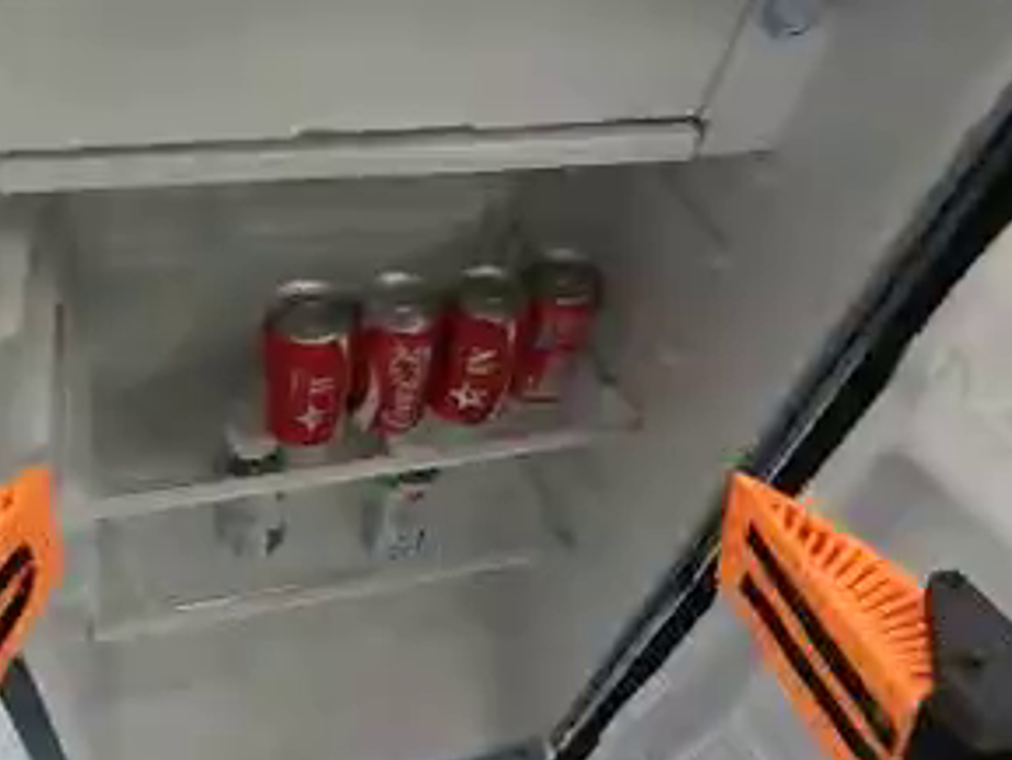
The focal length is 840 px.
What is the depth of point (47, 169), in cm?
35.0
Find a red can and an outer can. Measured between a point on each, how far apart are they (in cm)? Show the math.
Red can: pixel (484, 306), depth ~ 52.7 cm
Outer can: pixel (562, 278), depth ~ 55.6 cm
Offset across the image ~ 5.8 cm
Depth offset = 55.6 - 52.7 = 2.9 cm
Straight-line distance = sqrt(offset across the image**2 + depth offset**2) = sqrt(5.8**2 + 2.9**2) = 6.5 cm
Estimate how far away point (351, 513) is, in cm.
69.6
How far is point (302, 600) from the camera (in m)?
0.662
